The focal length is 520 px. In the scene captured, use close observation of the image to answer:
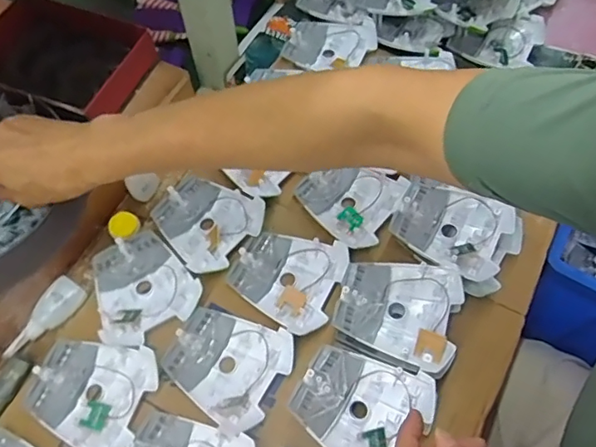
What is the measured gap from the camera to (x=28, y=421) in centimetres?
46.6

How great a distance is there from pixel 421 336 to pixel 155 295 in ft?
0.866

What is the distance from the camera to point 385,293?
49.3 centimetres

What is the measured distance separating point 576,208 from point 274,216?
342mm

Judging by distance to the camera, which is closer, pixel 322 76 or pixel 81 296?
pixel 322 76

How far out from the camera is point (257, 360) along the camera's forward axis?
492 millimetres

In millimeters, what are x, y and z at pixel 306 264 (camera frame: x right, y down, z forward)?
(9, 42, 535)

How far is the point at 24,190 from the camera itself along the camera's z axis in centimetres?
42.7

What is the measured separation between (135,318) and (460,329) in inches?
12.36

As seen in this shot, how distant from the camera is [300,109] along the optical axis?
35.4cm

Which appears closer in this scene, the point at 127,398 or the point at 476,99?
the point at 476,99

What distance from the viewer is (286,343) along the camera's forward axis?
483 millimetres

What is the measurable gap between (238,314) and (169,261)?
8.8 cm

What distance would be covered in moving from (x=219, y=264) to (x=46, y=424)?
0.208 m

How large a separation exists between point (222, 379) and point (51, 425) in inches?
6.07

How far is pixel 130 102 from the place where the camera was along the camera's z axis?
1.934 ft

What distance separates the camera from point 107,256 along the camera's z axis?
536mm

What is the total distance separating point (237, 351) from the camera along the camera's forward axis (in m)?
0.499

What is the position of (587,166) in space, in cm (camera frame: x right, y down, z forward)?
(14.6, -2.9, 26.2)

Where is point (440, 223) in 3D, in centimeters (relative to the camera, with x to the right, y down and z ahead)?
(14.4, 0.0, 52.7)

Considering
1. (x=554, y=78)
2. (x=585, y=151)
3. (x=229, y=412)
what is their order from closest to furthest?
(x=585, y=151) < (x=554, y=78) < (x=229, y=412)

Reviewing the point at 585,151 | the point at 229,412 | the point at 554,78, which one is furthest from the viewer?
the point at 229,412

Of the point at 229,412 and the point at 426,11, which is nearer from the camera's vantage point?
the point at 229,412
